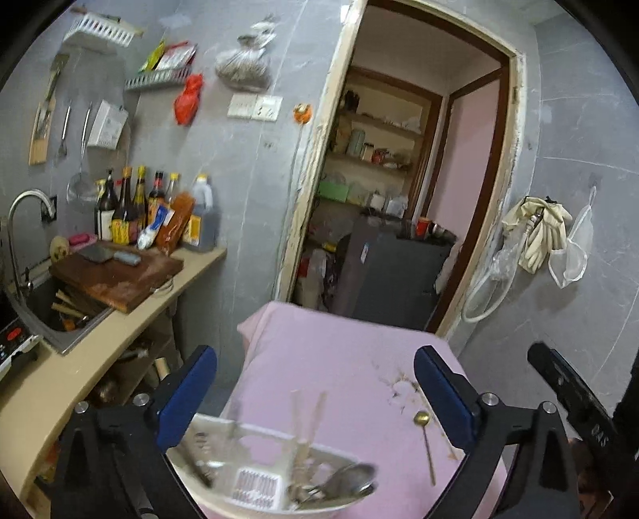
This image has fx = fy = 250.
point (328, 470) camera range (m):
0.17
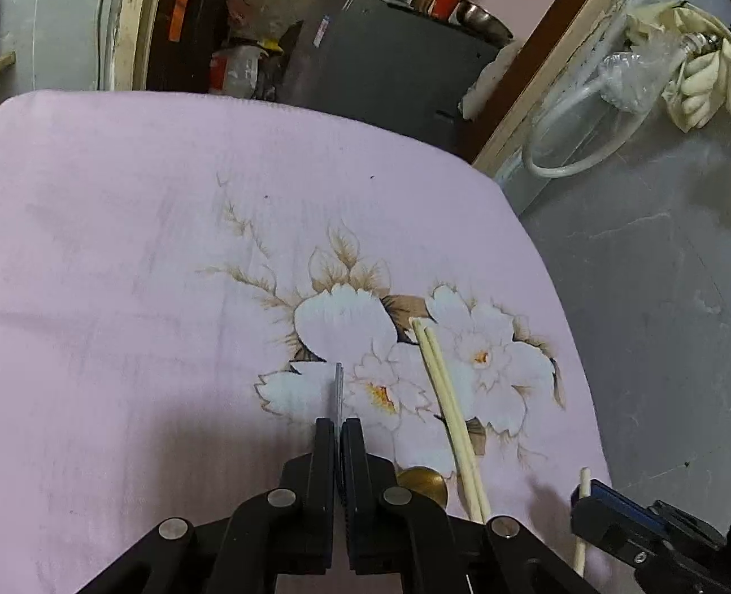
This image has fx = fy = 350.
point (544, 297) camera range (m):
0.25
